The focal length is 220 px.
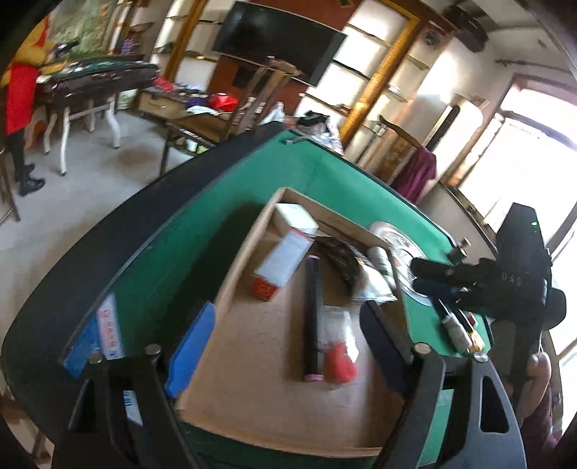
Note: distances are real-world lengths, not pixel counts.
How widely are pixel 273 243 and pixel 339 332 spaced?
0.13 m

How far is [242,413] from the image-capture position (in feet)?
0.43

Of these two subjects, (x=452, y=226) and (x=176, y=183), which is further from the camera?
(x=452, y=226)

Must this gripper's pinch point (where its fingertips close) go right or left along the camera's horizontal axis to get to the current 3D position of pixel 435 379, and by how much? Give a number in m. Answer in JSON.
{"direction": "right", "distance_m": 0.048}

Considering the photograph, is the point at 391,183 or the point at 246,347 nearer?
the point at 246,347

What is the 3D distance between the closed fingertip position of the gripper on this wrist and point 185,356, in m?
0.07

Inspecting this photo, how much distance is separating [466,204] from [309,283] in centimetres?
206.4

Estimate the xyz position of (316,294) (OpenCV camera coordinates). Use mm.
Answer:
(31, 54, 228)

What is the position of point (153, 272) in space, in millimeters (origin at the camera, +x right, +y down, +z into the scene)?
(-126, 28, 180)

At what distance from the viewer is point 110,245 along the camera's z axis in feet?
0.55

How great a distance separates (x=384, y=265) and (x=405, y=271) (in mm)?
134

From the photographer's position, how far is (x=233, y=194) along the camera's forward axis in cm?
31.6

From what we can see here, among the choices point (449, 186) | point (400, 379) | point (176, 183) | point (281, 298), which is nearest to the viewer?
point (400, 379)

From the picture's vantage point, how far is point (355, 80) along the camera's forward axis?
1.71 m

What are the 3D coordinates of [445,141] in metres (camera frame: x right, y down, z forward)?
(1.455, -0.936, 1.494)

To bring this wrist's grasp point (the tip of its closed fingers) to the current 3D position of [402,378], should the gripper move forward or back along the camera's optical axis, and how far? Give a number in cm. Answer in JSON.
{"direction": "back", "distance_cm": 7.1}

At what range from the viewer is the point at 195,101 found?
1.75 m

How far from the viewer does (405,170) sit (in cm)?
126.1

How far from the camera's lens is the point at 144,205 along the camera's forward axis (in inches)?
8.68

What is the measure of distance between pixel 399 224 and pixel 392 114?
1939mm

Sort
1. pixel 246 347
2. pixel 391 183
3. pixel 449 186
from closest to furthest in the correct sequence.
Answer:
pixel 246 347, pixel 391 183, pixel 449 186

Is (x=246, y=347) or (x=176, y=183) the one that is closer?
(x=246, y=347)

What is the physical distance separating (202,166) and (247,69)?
2262mm

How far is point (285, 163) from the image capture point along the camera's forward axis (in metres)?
0.48

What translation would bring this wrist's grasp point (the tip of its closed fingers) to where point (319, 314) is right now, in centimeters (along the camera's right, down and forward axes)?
(3.2, 3.6, 8.3)

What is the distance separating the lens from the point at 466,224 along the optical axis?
1360 mm

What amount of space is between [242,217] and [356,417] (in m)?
0.27
